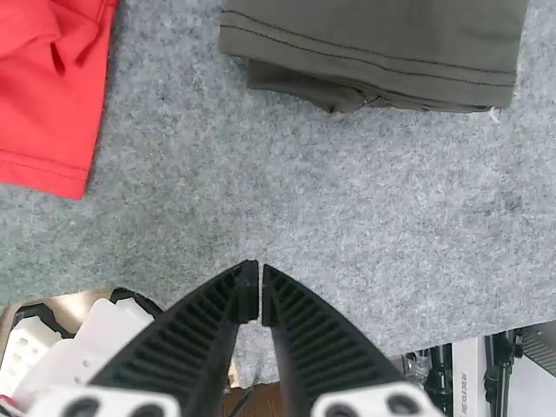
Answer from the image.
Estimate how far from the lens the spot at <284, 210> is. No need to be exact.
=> 0.25 meters
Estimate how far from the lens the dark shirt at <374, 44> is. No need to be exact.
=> 0.20 meters
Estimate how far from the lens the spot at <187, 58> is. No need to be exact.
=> 0.21 meters
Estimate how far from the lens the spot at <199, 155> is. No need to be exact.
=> 0.23 meters
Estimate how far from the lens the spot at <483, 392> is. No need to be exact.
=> 1.06 meters
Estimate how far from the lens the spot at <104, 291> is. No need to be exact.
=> 0.24 meters
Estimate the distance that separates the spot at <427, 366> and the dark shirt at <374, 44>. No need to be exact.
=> 1.19 meters
